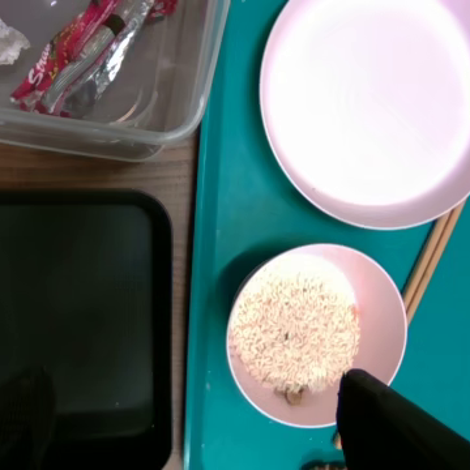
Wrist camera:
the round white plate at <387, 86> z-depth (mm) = 310
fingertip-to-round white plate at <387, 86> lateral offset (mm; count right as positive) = +138
